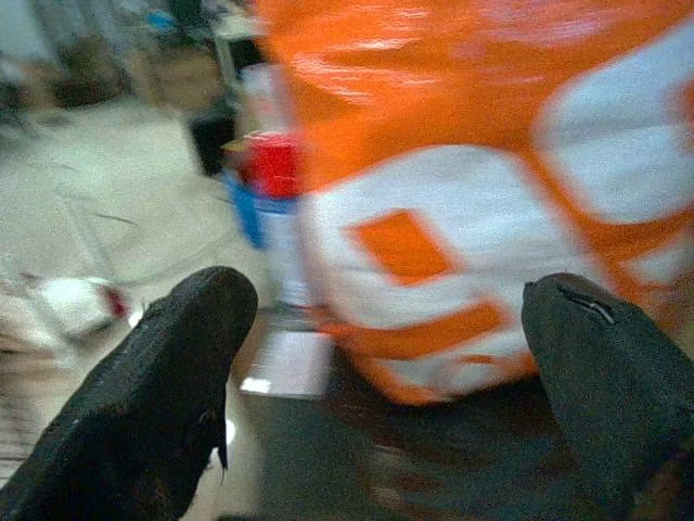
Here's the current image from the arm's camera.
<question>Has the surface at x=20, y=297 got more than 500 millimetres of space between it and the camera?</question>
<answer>yes</answer>
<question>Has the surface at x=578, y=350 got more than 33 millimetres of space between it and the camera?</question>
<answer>yes</answer>
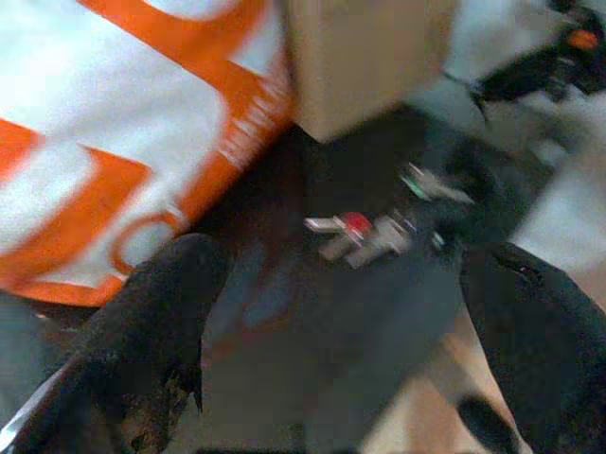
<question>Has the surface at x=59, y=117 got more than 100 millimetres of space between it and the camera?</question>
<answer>yes</answer>
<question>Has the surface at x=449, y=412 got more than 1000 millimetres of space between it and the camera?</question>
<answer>no</answer>
